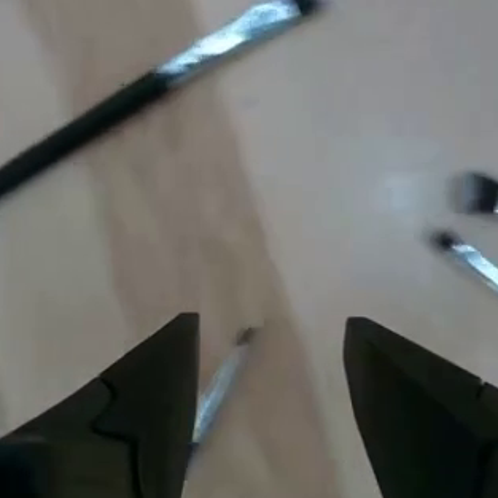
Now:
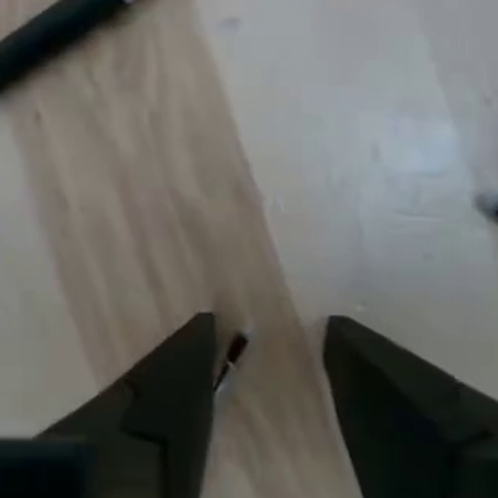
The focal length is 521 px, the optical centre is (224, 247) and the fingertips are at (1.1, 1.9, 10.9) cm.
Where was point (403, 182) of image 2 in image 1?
[372, 220]
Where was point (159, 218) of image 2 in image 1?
[191, 242]
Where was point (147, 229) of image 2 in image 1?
[181, 251]
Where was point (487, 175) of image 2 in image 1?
[433, 216]
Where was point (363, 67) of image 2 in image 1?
[345, 140]
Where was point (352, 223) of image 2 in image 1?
[334, 246]
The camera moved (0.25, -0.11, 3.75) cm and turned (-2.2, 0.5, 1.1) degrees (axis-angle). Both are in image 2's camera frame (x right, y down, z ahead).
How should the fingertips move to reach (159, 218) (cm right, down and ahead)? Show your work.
Same point in image 1: (191, 242)
Lens distortion: small
With the camera's turn undone = (191, 242) rotated by (2.2, -0.5, -1.1) degrees = (186, 223)
Shift in x = 186 - 159 = 27 px
Pixels from centre = 186 - 224 = -38 px
Depth = (focal length * move right - pixels from centre * move ahead) / shift = (521 * 0.25 - (-38) * 3.75) / 27 = (130.25 - (-142.5)) / 27 = 272.75 / 27 = 10.1 cm
Right of the camera = (x - centre x) * depth / focal length = (159 - 224) * 10.1 / 521 = -1.3 cm
Down from the camera = (y - centre y) * depth / focal length = (218 - 247) * 10.1 / 521 = -0.6 cm
From the fingertips = (right, down, depth) - fingertips = (-1.3, -0.6, 10.1) - (1.1, 1.9, 10.9) = (-2.4, -2.5, -0.8) cm
Between the fingers? no
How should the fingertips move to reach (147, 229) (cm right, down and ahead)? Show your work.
Same point in image 1: (181, 251)
Lens distortion: small
With the camera's turn undone = (181, 251) rotated by (2.2, -0.5, -1.1) degrees = (176, 232)
Shift in x = 176 - 147 = 29 px
Pixels from centre = 176 - 224 = -48 px
Depth = (focal length * move right - pixels from centre * move ahead) / shift = (521 * 0.25 - (-48) * 3.75) / 29 = (130.25 - (-180)) / 29 = 310.25 / 29 = 10.7 cm
Right of the camera = (x - centre x) * depth / focal length = (147 - 224) * 10.7 / 521 = -1.6 cm
Down from the camera = (y - centre y) * depth / focal length = (229 - 247) * 10.7 / 521 = -0.4 cm
From the fingertips = (right, down, depth) - fingertips = (-1.6, -0.4, 10.7) - (1.1, 1.9, 10.9) = (-2.7, -2.3, -0.2) cm
Between the fingers? no
